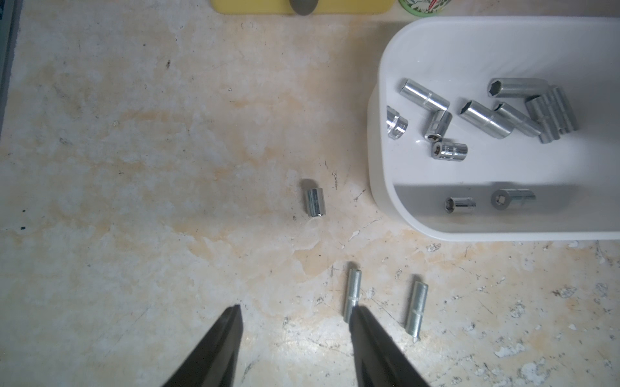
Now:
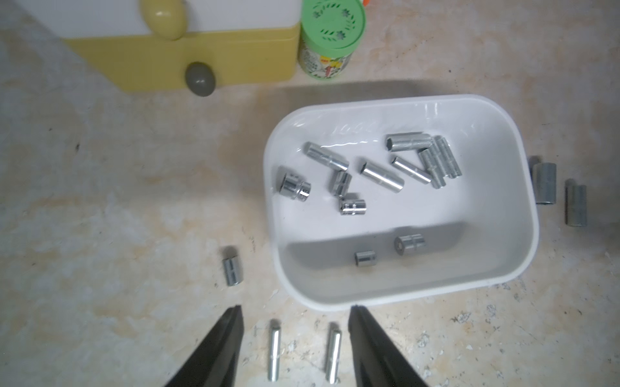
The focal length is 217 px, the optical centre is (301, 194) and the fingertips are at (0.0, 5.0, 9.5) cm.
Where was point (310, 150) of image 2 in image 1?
[407, 85]
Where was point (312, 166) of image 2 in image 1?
[405, 104]
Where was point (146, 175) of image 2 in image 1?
[232, 98]
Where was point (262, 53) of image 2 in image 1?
out of view
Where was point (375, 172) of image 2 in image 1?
[480, 113]
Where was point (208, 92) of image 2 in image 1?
[309, 10]
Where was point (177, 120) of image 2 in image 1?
[266, 47]
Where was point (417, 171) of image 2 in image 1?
[526, 120]
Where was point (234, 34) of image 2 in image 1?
out of view
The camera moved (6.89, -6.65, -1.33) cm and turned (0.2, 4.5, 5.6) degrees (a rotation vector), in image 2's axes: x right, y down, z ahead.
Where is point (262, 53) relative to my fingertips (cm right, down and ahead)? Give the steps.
Same point in image 1: out of view, so can't triangulate
Estimated depth ≈ 20.9 cm
Right of the camera ≈ -3.7 cm
Down from the camera ≈ -12.7 cm
From the fingertips = (right, down, depth) - fingertips = (-3.7, -12.7, 20.9) - (0.0, 5.0, 9.5) = (-3.7, -17.7, 11.4) cm
Between the fingers? no
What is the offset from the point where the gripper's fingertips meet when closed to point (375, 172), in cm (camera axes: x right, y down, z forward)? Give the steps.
Same point in image 1: (480, 113)
Lens distortion: small
With the camera's turn undone = (480, 113) rotated by (-0.2, -4.5, -5.6) degrees = (445, 103)
Parallax in x = 445 - 375 = 70 px
Pixels from centre = 445 - 301 = 144 px
Depth = (focal length * move right - pixels from centre * move ahead) / parallax = (217 * 6.89 - 144 * (-1.33)) / 70 = (1495.13 - (-191.52)) / 70 = 1686.65 / 70 = 24.1 cm
Right of the camera ≈ 8.3 cm
Down from the camera ≈ -2.2 cm
From the fingertips = (right, down, depth) - fingertips = (8.3, -2.2, 24.1) - (0.0, 5.0, 9.5) = (8.3, -7.2, 14.6) cm
Between the fingers? no
